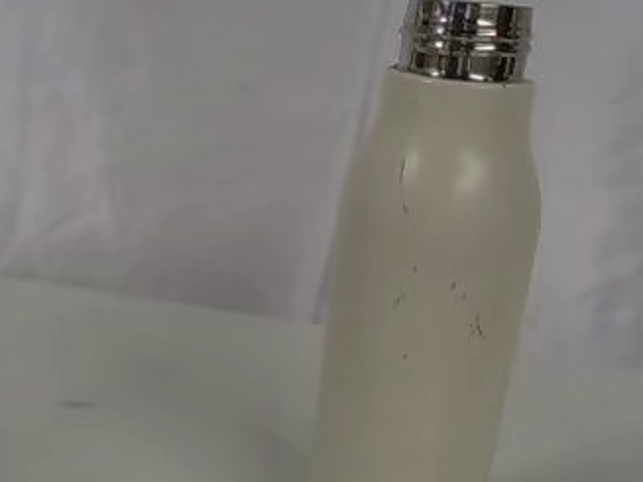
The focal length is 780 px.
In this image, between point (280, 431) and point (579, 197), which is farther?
point (579, 197)

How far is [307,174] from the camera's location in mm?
597

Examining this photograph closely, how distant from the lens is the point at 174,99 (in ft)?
1.963

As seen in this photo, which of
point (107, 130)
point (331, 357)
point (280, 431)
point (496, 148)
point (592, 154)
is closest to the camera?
point (496, 148)

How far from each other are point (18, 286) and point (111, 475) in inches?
11.05

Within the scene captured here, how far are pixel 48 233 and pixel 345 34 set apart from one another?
0.972 ft

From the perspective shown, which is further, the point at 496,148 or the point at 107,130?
the point at 107,130

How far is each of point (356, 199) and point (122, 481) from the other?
20.8 cm

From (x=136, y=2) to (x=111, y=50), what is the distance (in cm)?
4.1

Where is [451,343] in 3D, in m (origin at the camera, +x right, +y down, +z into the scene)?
(0.042, 0.033, 0.252)

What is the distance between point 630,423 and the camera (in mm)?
478

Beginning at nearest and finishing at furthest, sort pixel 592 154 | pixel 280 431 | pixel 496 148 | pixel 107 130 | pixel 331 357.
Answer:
pixel 496 148, pixel 331 357, pixel 280 431, pixel 592 154, pixel 107 130

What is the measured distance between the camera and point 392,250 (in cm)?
24.8

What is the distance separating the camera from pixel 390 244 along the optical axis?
24.8 centimetres

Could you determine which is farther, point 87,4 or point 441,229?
point 87,4

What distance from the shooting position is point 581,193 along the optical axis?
572 millimetres

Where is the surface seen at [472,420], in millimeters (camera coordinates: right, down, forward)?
(52, 62, 267)

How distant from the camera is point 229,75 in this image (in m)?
0.587

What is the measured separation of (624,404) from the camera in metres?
0.501

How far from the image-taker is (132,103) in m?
0.605

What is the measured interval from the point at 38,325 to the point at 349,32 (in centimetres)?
30.5

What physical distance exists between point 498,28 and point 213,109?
1.270 feet

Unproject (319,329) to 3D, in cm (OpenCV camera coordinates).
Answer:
(-0.2, 6.7, 58.4)
